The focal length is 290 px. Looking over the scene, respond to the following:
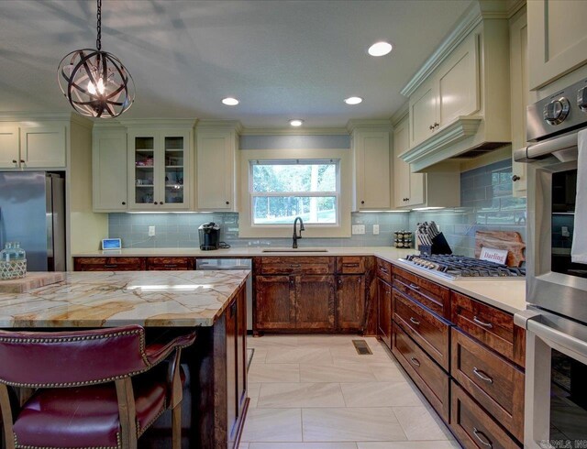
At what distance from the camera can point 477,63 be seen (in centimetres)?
171

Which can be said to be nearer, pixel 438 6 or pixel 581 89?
pixel 581 89

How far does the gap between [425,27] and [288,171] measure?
222 centimetres

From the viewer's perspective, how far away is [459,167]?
8.34 ft

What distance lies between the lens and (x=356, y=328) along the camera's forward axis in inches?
123

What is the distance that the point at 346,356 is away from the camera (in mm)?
2654

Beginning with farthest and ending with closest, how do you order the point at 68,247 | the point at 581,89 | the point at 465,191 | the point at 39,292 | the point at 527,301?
the point at 68,247 → the point at 465,191 → the point at 39,292 → the point at 527,301 → the point at 581,89

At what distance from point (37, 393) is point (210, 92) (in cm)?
242

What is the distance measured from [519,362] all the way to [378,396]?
1203 millimetres

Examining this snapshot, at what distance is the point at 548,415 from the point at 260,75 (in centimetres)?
257

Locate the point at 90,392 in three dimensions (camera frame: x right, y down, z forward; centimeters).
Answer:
(-68, 56, 98)

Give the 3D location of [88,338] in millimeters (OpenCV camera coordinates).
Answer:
(-597, 332, 849)

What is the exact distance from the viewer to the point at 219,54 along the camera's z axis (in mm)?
2068

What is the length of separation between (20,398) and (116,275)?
0.78 meters

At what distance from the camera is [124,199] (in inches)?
135

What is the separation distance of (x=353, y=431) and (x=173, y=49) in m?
2.72

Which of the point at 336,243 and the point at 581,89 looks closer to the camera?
the point at 581,89

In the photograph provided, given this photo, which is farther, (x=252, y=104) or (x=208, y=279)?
(x=252, y=104)

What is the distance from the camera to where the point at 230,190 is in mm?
3418

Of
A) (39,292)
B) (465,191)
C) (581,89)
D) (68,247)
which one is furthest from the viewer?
(68,247)

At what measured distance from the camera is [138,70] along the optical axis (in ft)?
7.45

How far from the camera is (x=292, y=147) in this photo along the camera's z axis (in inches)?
145

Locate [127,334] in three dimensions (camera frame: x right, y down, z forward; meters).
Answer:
(-0.49, 0.33, 0.87)
